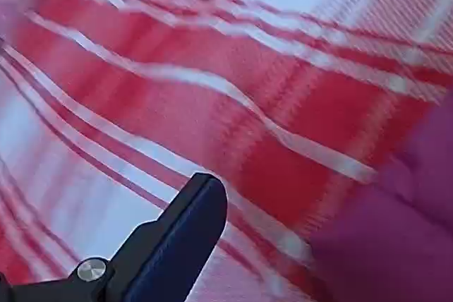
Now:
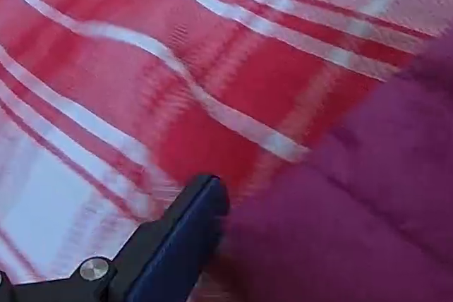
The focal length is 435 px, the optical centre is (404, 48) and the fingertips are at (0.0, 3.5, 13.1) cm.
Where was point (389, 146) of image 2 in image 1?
[447, 162]
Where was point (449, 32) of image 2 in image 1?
out of view
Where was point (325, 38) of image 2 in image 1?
[381, 67]
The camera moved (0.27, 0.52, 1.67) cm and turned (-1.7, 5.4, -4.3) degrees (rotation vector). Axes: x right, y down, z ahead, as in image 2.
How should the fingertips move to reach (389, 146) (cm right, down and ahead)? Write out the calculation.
In image 1: (447, 162)
Lens distortion: small
With the camera's turn undone = (447, 162) rotated by (1.7, -5.4, 4.3) degrees = (398, 149)
Parallax in x = 398 - 389 = 9 px, too small to triangulate
Estimated depth ~ 11.7 cm
Right of the camera = (x - centre x) * depth / focal length = (389 - 404) * 11.7 / 435 = -0.4 cm
Down from the camera = (y - centre y) * depth / focal length = (146 - 48) * 11.7 / 435 = 2.6 cm
From the fingertips = (right, down, depth) - fingertips = (-0.4, 2.6, 11.7) - (0.0, 3.5, 13.1) = (-0.4, -0.9, -1.4) cm
Is that point where the fingertips would close? maybe
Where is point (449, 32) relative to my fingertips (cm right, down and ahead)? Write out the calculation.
In image 1: out of view, so can't triangulate
Estimated depth ~ 14.4 cm
Right of the camera = (x - centre x) * depth / focal length = (449 - 404) * 14.4 / 435 = 1.5 cm
Down from the camera = (y - centre y) * depth / focal length = (32 - 48) * 14.4 / 435 = -0.5 cm
From the fingertips = (right, down, depth) - fingertips = (1.5, -0.5, 14.4) - (0.0, 3.5, 13.1) = (1.5, -4.0, 1.3) cm
Is that point where the fingertips would close? no
